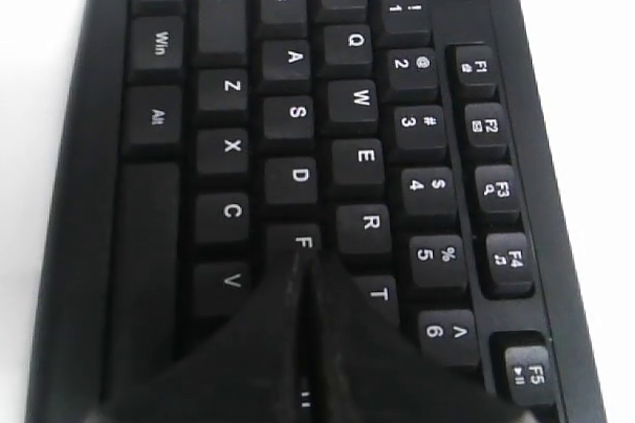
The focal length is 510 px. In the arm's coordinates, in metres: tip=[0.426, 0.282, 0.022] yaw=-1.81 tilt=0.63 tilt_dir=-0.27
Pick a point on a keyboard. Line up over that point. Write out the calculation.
Keyboard: at (227, 97)
Going straight down, the gripper lands at: (302, 315)
Gap right in the image ≈ -0.022 m
Gap up in the image ≈ 0.061 m
Image right, in the arm's axes = (cos(yaw), sin(yaw)) = (cos(-1.81), sin(-1.81)) = (-0.237, -0.972)
Image up, in the arm's axes = (-sin(yaw), cos(yaw)) = (0.972, -0.237)
Move = gap right × image right + gap up × image up = -0.022 × (-0.237, -0.972) + 0.061 × (0.972, -0.237) = (0.065, 0.007) m
Target = tip + move = (0.426, 0.282) + (0.065, 0.007) = (0.491, 0.289) m
Length of the move = √(0.065² + 0.007²) = 0.065 m
Lined up before moving (within 0.02 m)? 0.065 ≥ 0.02, so no
